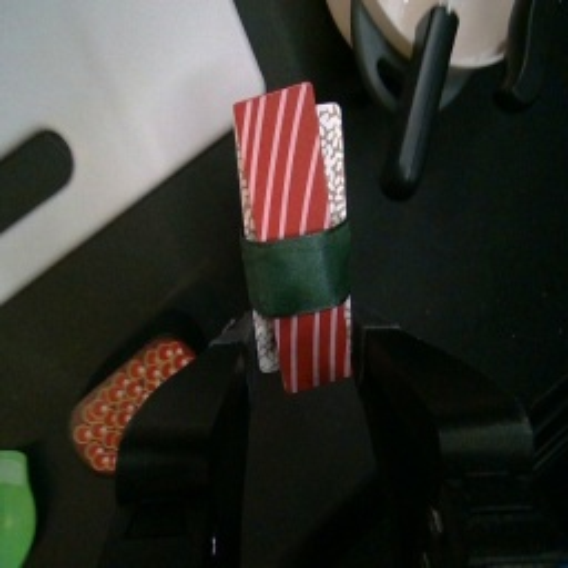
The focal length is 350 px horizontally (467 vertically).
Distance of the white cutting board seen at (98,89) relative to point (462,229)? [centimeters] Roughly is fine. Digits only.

24

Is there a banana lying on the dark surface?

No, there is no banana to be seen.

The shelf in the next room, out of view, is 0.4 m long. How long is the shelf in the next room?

The shelf in the next room is 0.4 m long.

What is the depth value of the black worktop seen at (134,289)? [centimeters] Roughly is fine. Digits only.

20

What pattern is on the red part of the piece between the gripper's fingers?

It has pale pinkish-white stripes running across the red.

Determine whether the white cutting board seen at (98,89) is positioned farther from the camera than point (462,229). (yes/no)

no

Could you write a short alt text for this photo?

A black gripper reaches toward a toy piece of sushi on a dark surface, with other kitchen-style items around it.

